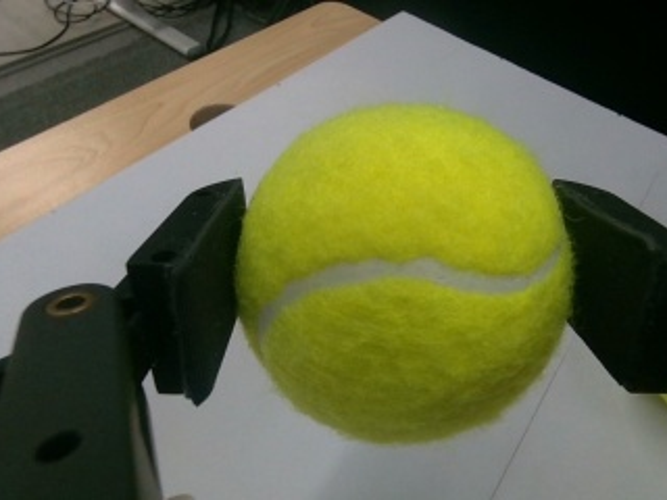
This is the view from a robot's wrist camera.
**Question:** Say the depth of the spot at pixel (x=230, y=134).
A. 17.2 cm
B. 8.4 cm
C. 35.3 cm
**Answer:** C

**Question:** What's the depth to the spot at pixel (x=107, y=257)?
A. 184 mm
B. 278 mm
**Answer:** B

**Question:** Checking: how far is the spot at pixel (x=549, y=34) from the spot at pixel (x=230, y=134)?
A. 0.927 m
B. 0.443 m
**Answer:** A

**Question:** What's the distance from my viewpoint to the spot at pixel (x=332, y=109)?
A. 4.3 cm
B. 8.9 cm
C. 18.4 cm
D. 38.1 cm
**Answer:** D

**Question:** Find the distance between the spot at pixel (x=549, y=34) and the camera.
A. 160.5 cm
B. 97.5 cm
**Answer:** B

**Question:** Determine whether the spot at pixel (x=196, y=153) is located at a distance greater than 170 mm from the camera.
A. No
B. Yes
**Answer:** B

